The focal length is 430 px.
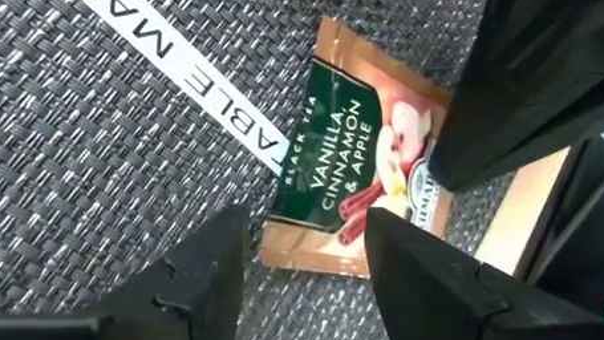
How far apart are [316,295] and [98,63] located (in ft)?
0.321

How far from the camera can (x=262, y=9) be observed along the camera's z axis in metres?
0.114

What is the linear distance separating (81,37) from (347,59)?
0.253 feet

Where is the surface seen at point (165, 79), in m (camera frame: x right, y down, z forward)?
(-0.033, -0.022, 0.101)

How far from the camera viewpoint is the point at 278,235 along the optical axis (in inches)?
5.12

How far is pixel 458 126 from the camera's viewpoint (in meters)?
0.158

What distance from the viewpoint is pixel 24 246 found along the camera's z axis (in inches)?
3.53

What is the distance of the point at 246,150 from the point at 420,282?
6.0cm

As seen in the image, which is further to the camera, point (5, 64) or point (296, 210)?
point (296, 210)

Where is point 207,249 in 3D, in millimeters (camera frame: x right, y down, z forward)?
(-17, 14, 78)

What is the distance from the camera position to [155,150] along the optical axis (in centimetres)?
10.3

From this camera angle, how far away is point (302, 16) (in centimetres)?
12.2

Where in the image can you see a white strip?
[151,37]

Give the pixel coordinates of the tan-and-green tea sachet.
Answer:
[357, 170]

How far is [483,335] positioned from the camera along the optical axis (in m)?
0.060

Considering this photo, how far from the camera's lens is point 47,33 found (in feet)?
0.278

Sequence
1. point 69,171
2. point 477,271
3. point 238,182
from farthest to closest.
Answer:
point 238,182, point 69,171, point 477,271

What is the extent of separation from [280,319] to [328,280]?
21mm
